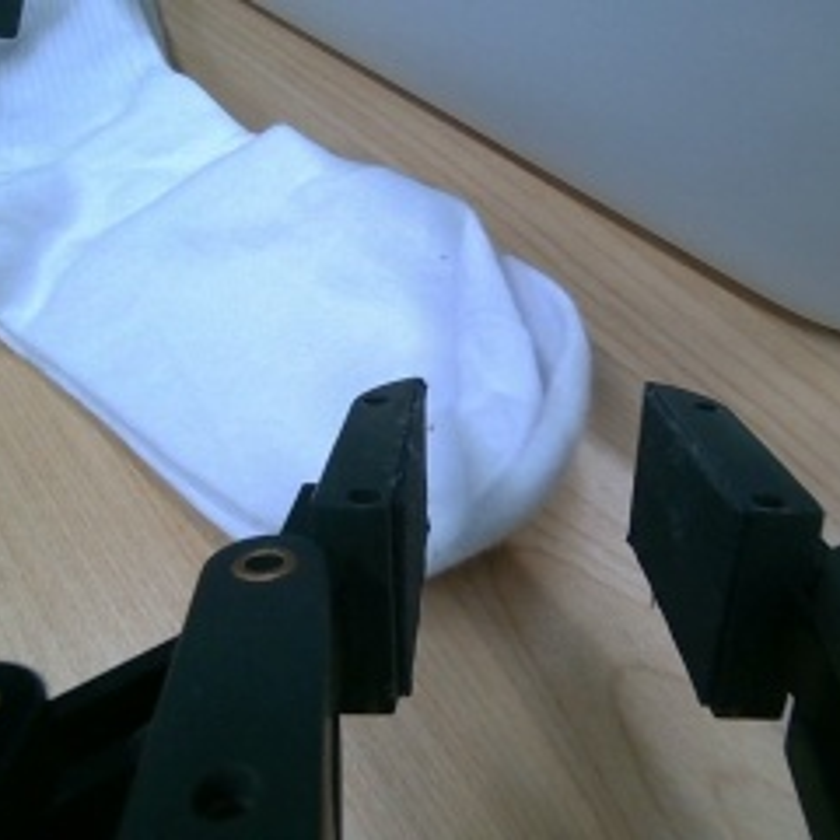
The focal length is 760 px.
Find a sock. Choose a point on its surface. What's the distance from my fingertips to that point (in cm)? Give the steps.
Where the fingertips would meet: pixel (531, 464), depth ≈ 11.2 cm
Sock: pixel (222, 274), depth ≈ 17.5 cm
Ahead = object depth − fingertip depth = 17.5 − 11.2 = 6.3 cm
Right of the fingertips ≈ -6.6 cm
Down from the fingertips ≈ -4.0 cm
Total distance = √(ahead² + right² + down²) = √(6.3² + (-6.6)² + (-4.0)²) = 10.0 cm
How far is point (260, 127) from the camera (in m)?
0.217
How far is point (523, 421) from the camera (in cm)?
12.7
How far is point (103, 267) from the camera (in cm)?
18.3
